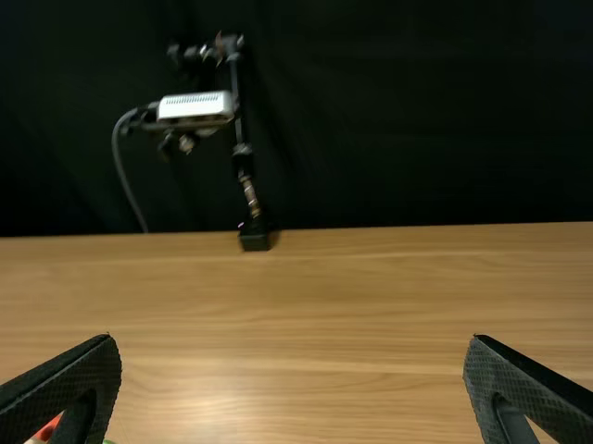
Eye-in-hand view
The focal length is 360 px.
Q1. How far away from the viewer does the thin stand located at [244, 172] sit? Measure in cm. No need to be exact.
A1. 55

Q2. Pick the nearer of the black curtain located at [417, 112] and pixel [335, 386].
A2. pixel [335, 386]

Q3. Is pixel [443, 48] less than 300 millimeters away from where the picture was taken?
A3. No

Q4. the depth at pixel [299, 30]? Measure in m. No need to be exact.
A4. 0.51

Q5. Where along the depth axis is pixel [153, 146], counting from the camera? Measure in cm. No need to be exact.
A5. 67

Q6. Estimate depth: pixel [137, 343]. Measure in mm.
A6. 493

